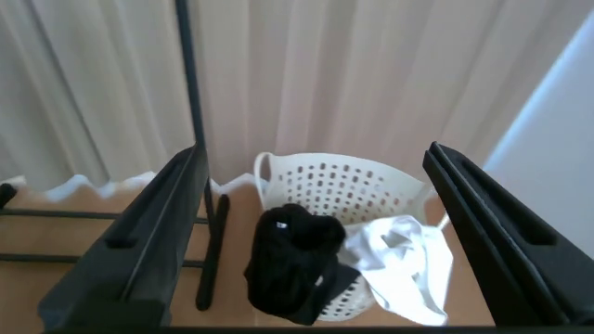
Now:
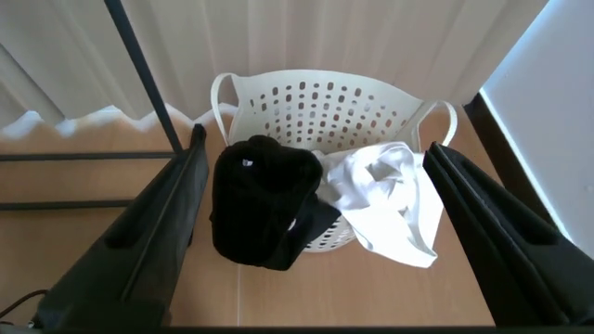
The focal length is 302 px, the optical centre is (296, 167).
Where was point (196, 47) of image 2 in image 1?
[234, 130]
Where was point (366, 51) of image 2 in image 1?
[375, 141]
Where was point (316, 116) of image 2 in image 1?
[333, 193]
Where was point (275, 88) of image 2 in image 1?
[300, 167]
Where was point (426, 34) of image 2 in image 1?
[425, 130]
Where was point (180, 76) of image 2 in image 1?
[217, 152]
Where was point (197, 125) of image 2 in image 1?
[223, 196]
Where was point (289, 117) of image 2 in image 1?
[308, 192]
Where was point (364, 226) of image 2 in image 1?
[381, 286]
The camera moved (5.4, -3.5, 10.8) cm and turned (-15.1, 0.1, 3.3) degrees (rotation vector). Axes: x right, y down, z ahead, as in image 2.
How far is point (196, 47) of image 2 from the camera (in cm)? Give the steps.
Match in image 1: (234, 130)
Lens distortion: small
Without the rotation = (234, 130) rotated by (15.1, -0.1, -3.3) degrees = (225, 49)
Shift in x = 225 - 196 = 29 px
Pixels from centre = 225 - 296 = -71 px
Depth = (focal length · move right - pixels from centre · move ahead) / shift = (302 · 5.4 - (-71) · 10.8) / 29 = (1630.8 - (-766.8)) / 29 = 2397.6 / 29 = 82.7 cm
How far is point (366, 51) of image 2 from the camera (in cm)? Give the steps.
Match in image 1: (375, 141)
Lens distortion: small
Without the rotation = (375, 141) rotated by (15.1, -0.1, -3.3) degrees = (375, 52)
Shift in x = 375 - 366 = 9 px, too small to triangulate
Depth ≈ 87.6 cm
